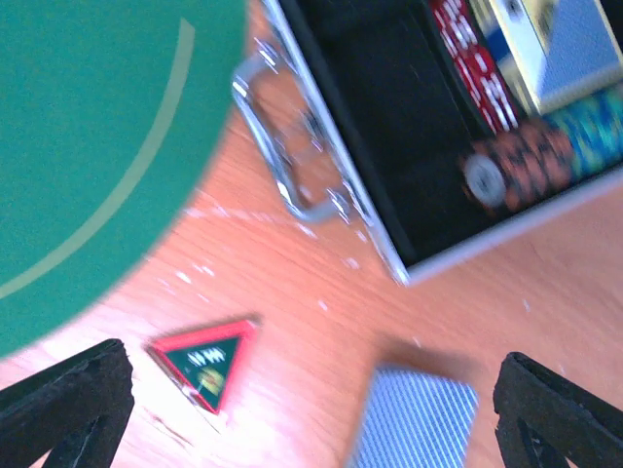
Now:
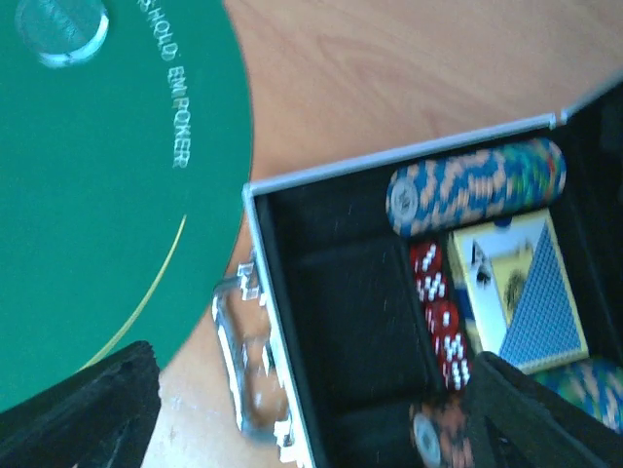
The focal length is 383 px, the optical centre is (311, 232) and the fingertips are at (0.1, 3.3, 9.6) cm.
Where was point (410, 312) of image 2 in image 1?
[441, 71]
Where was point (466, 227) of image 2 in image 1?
out of view
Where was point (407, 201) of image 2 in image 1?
out of view
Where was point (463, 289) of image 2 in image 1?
[494, 28]
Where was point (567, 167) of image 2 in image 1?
out of view
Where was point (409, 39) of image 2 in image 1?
out of view
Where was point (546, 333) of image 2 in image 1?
[585, 52]
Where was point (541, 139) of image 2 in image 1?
out of view
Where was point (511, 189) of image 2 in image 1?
out of view
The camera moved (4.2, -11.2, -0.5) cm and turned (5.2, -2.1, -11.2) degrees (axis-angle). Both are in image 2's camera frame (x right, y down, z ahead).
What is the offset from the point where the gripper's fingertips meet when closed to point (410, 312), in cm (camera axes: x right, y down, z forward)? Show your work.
Same point in image 1: (441, 71)
Lens distortion: small
Corrected for the turn = (441, 71) rotated by (-5.2, 2.1, 11.2) degrees = (478, 137)
Shift in y = 137 - 312 = -175 px
Pixels from centre = 137 - 232 = -95 px
Depth = (focal length × move down - pixels from centre × move ahead) / shift = (383 × (-11.2) - (-95) × (-0.5)) / (-175) = (-4289.6 - 47.5) / (-175) = -4337.1 / (-175) = 24.8 cm
Right of the camera = (x - centre x) × depth / focal length = (410 - 311) × 24.8 / 383 = 6.4 cm
Down from the camera = (y - centre y) × depth / focal length = (312 - 232) × 24.8 / 383 = 5.2 cm
Offset = (right, down, depth) - fingertips = (6.4, 5.2, 24.8) - (0.1, 3.3, 9.6) = (6.3, 1.9, 15.2) cm
Between the fingers? no
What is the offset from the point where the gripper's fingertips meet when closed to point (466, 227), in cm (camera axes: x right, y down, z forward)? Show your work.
Same point in image 1: out of view, so can't triangulate
Estimated depth ≈ 23.3 cm
Right of the camera = (x - centre x) × depth / focal length = (466 - 311) × 23.3 / 383 = 9.4 cm
Down from the camera = (y - centre y) × depth / focal length = (227 - 232) × 23.3 / 383 = -0.3 cm
Offset = (right, down, depth) - fingertips = (9.4, -0.3, 23.3) - (0.1, 3.3, 9.6) = (9.3, -3.6, 13.7) cm
Between the fingers? no
